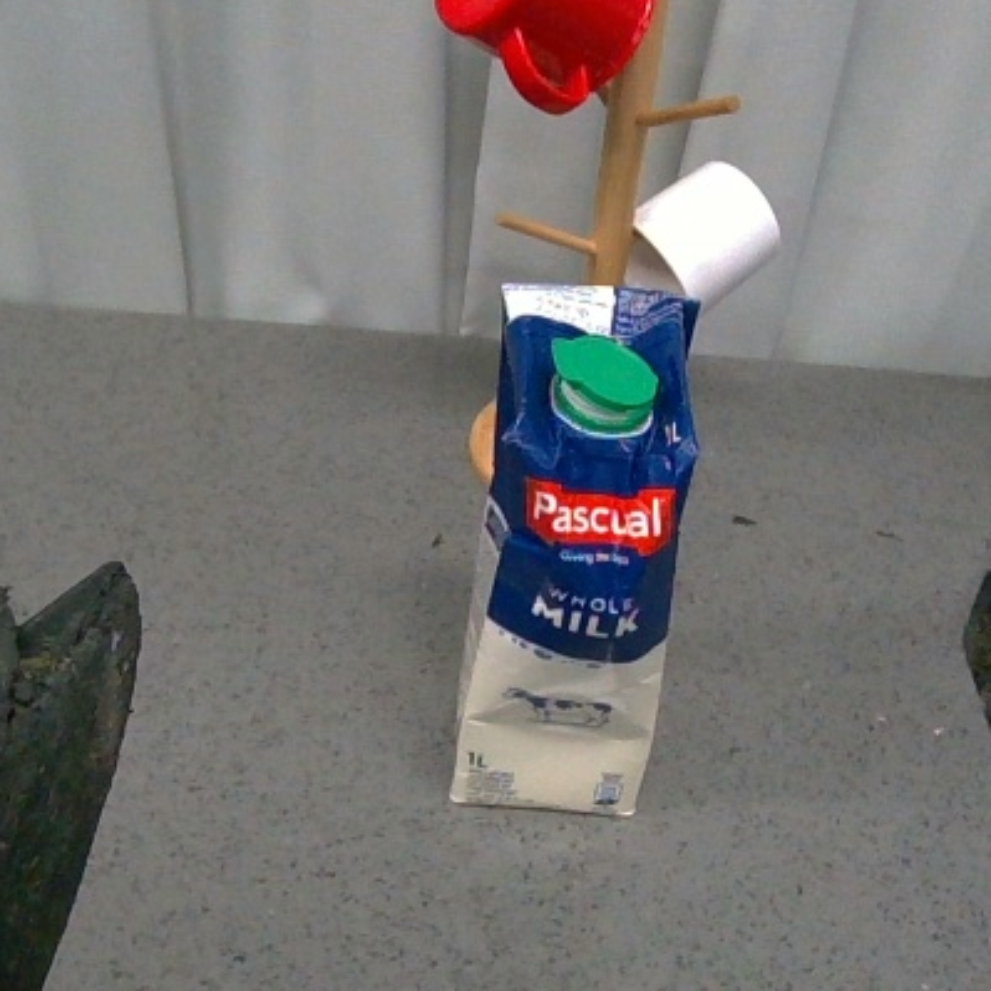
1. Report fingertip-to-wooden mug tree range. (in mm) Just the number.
409
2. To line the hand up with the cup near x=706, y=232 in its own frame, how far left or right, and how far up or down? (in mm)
121 right, 104 down
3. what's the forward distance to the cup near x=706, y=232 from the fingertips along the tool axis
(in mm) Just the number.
411
